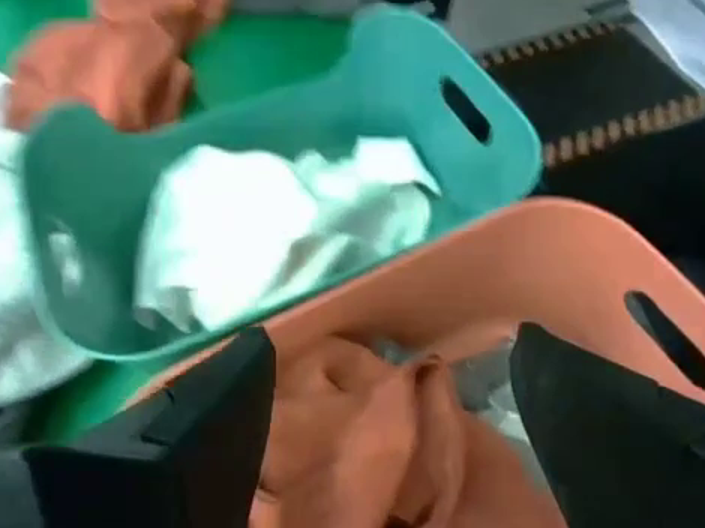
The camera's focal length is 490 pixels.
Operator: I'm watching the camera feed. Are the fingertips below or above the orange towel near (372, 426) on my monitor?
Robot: Above
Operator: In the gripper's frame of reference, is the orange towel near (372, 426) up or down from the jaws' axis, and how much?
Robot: Down: 7.2 centimetres
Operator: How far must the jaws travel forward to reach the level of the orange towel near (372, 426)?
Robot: 6.5 centimetres
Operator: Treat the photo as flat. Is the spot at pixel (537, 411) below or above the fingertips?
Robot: Below
